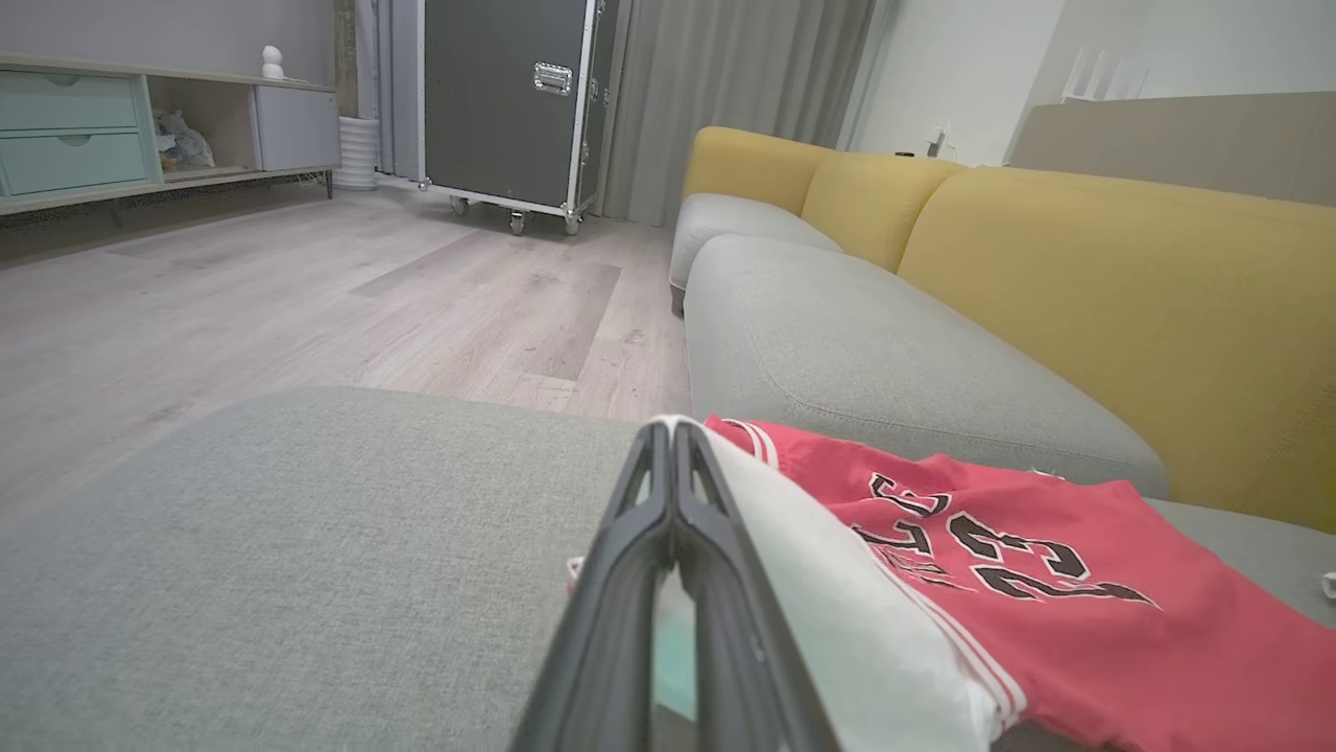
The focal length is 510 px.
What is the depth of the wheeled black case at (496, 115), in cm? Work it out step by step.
Physical span ≈ 73.2 cm
Opposite edges: (424, 115), (591, 117)
Span in pixels = √((591 − 424)² + (117 − 115)²) = 167 px
Depth = focal length × physical span / span in pixels = 510 × 73.2 / 167 = 223.5 cm
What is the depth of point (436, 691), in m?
0.177
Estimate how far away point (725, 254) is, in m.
1.244
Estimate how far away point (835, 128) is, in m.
3.243
